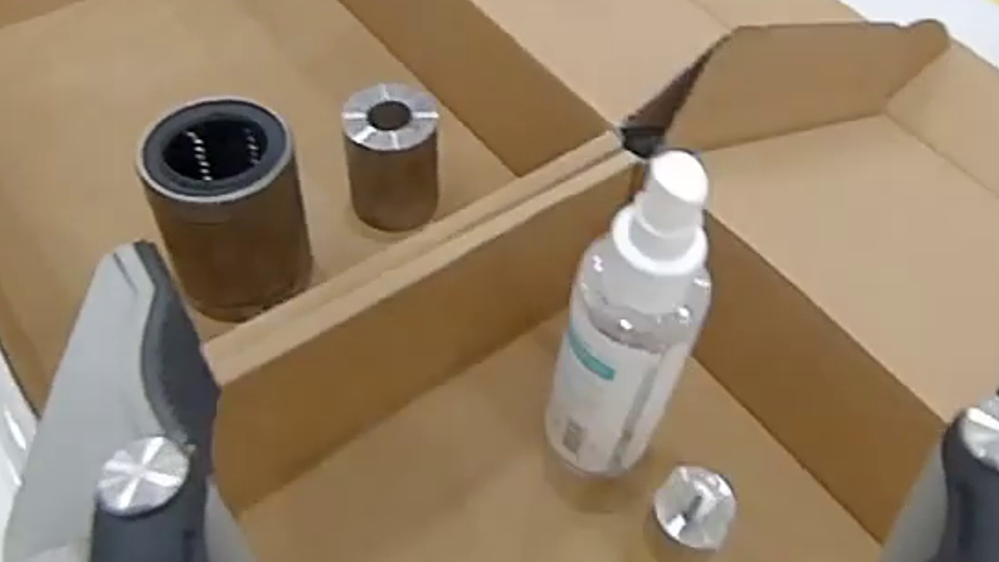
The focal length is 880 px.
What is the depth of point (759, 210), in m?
0.34
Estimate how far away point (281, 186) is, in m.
0.31
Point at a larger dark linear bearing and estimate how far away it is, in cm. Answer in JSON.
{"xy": [223, 168], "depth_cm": 32.2}
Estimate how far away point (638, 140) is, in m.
0.34
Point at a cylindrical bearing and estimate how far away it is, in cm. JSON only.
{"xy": [393, 120], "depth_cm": 36.6}
